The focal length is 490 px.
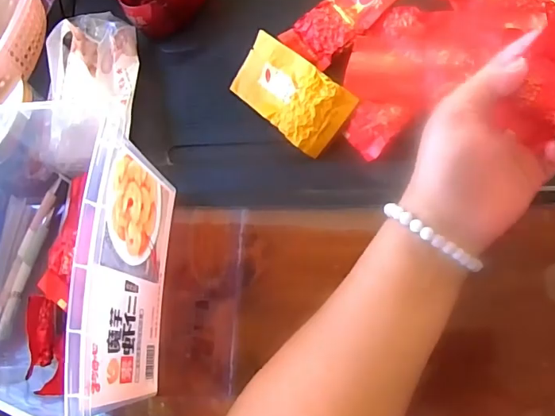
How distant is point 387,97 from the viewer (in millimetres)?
349

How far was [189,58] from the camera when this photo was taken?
464 mm

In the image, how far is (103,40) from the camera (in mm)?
437

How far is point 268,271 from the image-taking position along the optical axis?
0.36 metres

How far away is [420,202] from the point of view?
270 mm

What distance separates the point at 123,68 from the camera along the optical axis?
0.43 meters

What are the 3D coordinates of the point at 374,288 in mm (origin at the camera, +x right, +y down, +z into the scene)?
(52, 44, 265)

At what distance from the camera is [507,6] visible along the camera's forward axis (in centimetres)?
32.7

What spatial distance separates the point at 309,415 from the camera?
249mm

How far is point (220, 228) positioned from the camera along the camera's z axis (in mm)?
433

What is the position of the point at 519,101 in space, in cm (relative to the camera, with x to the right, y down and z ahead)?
(14.2, -6.5, 26.2)
